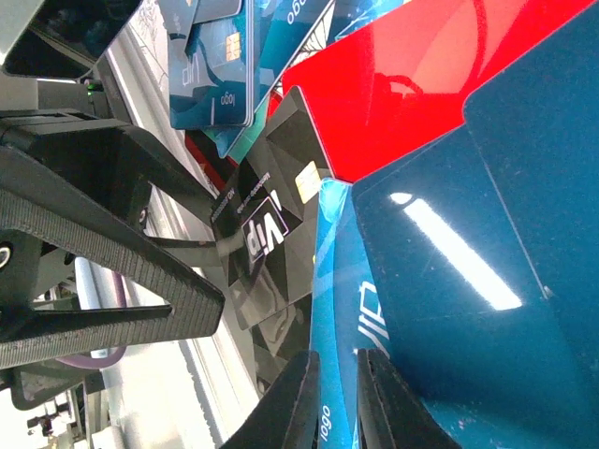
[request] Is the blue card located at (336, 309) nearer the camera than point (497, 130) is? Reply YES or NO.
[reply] NO
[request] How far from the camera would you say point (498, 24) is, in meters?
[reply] It's 0.063 m away.
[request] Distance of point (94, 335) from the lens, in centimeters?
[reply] Roughly 13.0 cm.
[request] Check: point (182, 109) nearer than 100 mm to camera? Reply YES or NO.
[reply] NO
